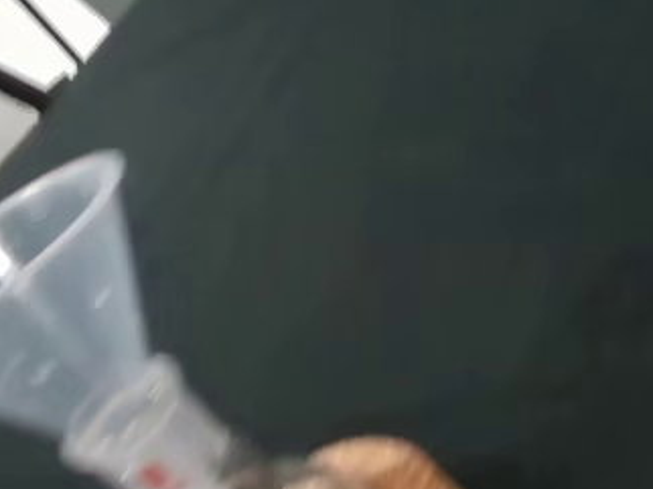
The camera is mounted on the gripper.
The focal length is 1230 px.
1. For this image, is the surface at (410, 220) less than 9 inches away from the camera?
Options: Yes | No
No
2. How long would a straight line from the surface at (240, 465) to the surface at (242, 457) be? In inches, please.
0.1 inches
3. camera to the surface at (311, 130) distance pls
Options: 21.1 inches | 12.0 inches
21.1 inches
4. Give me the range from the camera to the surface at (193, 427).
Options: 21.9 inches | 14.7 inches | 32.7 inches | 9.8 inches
9.8 inches
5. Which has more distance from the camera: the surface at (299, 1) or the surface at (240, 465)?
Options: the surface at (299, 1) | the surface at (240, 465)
the surface at (299, 1)
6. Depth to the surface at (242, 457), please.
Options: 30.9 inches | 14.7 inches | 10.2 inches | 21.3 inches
10.2 inches
